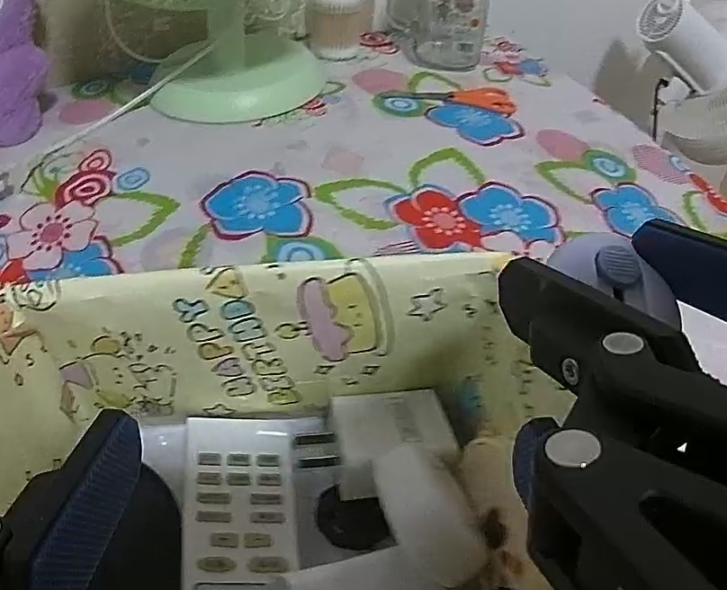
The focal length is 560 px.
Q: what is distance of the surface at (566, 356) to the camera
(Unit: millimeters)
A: 90 millimeters
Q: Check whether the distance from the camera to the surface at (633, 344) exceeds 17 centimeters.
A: no
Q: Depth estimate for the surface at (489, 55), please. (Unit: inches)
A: 22.8 inches
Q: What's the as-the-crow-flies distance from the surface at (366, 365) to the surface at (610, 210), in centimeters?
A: 26.8 centimeters
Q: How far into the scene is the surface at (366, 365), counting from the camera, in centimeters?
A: 21.8 centimeters
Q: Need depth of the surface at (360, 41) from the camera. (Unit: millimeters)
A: 586 millimeters
